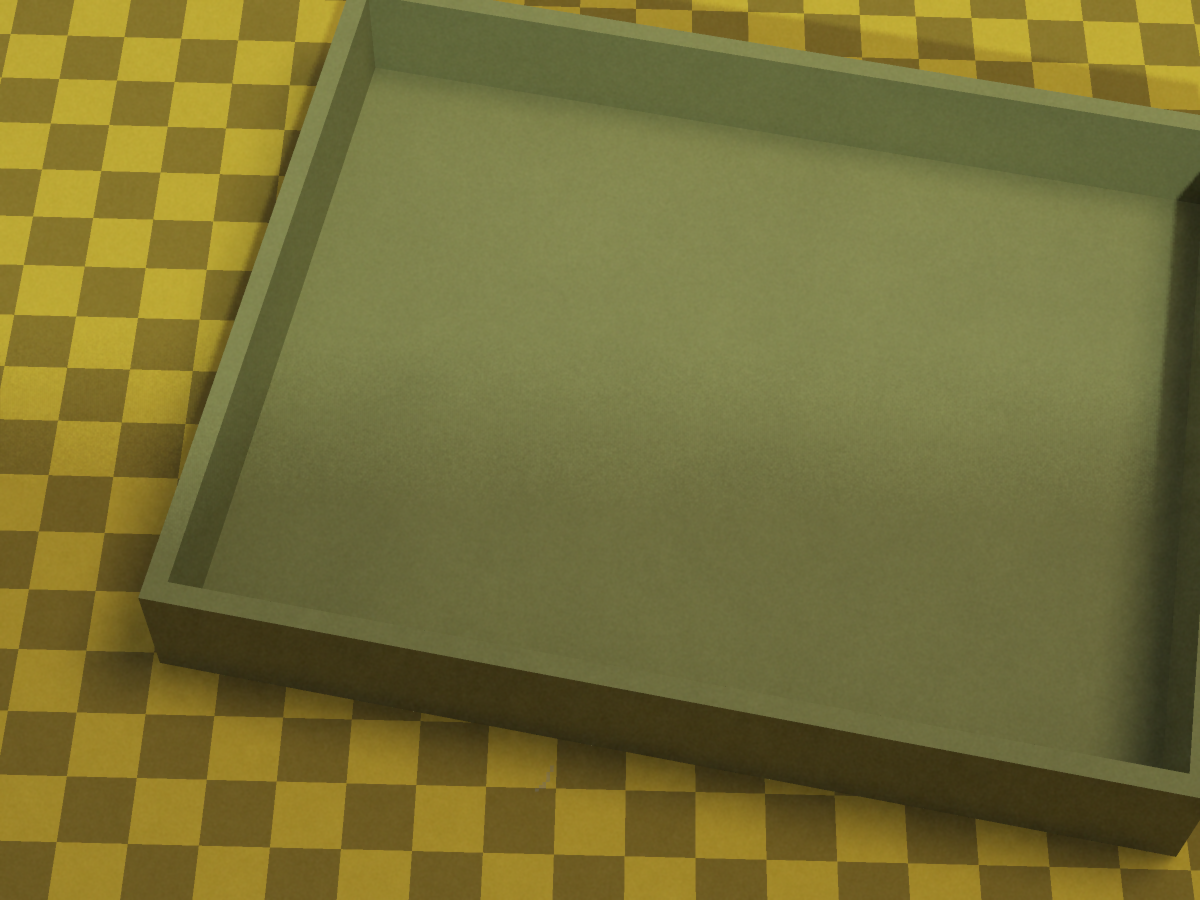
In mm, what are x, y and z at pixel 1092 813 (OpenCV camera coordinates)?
(85, 63, 387)

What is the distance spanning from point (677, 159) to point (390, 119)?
62 millimetres

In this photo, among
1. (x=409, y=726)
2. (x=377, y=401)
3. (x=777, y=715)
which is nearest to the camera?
(x=777, y=715)

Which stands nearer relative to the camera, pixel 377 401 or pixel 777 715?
pixel 777 715

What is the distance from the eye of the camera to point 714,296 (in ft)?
1.49

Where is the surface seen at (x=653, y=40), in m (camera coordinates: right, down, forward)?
(0.011, -0.084, 0.460)

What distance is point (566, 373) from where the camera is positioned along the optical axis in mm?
443

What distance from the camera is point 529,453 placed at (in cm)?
43.3

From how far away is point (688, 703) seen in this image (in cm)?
38.2

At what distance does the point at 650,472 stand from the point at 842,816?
7.7 cm

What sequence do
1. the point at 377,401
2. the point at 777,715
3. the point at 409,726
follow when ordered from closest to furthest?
the point at 777,715, the point at 409,726, the point at 377,401

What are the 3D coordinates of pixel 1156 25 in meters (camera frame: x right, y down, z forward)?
(0.124, -0.095, 0.499)

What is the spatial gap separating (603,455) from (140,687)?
98 mm

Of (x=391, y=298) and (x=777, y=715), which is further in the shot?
(x=391, y=298)

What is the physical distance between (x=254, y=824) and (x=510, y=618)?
0.06 m

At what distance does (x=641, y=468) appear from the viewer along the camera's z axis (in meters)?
0.43

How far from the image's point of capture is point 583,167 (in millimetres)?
471

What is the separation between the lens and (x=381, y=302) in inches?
17.78

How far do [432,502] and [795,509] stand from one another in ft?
0.23

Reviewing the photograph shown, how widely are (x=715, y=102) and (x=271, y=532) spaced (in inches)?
5.26

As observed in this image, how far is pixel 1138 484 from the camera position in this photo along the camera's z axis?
0.43 meters

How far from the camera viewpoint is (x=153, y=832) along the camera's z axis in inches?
15.52
